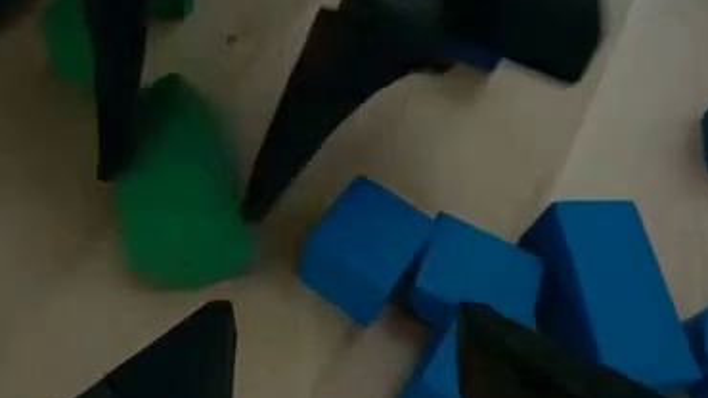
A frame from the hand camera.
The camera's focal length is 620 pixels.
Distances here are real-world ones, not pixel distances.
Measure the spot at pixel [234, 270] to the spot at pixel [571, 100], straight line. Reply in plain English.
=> 16.6 centimeters or so.
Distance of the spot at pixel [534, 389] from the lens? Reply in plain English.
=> About 8.0 centimeters from the camera.
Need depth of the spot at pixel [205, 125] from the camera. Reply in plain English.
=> 20.7 centimeters or so.
